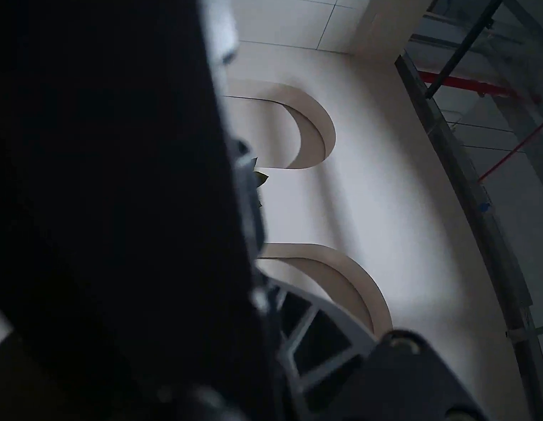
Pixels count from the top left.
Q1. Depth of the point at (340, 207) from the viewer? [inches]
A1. ~82.0 inches

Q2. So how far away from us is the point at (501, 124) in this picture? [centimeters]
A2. ~375.0 centimeters

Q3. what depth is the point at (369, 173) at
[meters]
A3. ~2.292 meters

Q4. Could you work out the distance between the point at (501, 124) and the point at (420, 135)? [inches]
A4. ~71.7 inches

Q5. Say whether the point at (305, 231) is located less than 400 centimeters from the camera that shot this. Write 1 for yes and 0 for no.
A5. 1

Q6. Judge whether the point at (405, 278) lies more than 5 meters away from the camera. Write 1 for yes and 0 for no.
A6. 0

